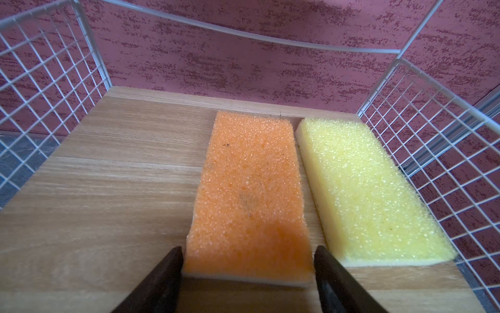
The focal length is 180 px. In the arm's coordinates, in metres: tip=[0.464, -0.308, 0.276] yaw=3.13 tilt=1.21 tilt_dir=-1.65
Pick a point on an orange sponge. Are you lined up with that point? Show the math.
Orange sponge: at (247, 242)
Spot straight below the gripper: (246, 257)
Offset right in the picture ≈ -0.001 m
Offset up in the picture ≈ 0.005 m
Picture right, in the arm's axes = (cos(yaw), sin(yaw)) = (cos(3.13), sin(3.13)) = (-1.000, 0.012)
Picture up, in the arm's axes = (-sin(yaw), cos(yaw)) = (-0.012, -1.000)
Move = offset right * picture right + offset up * picture up = -0.001 * (-1.000, 0.012) + 0.005 * (-0.012, -1.000) = (0.001, -0.005) m
Goal = tip + move = (0.464, -0.308) + (0.001, -0.005) = (0.465, -0.313) m
Distance to move = sqrt(0.001^2 + (-0.005)^2) = 0.005 m
Lined up (within 0.02 m)? 0.005 < 0.02, so yes
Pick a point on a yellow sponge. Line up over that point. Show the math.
Yellow sponge: at (381, 228)
Spot straight below the gripper: (246, 257)
Offset right in the picture ≈ 0.084 m
Offset up in the picture ≈ 0.015 m
Picture right, in the arm's axes = (cos(yaw), sin(yaw)) = (cos(3.13), sin(3.13)) = (-1.000, 0.012)
Picture up, in the arm's axes = (-sin(yaw), cos(yaw)) = (-0.012, -1.000)
Move = offset right * picture right + offset up * picture up = 0.084 * (-1.000, 0.012) + 0.015 * (-0.012, -1.000) = (-0.084, -0.014) m
Goal = tip + move = (0.464, -0.308) + (-0.084, -0.014) = (0.380, -0.322) m
Distance to move = sqrt((-0.084)^2 + (-0.014)^2) = 0.085 m
Lined up already (within 0.02 m)? 0.085 >= 0.02, so no
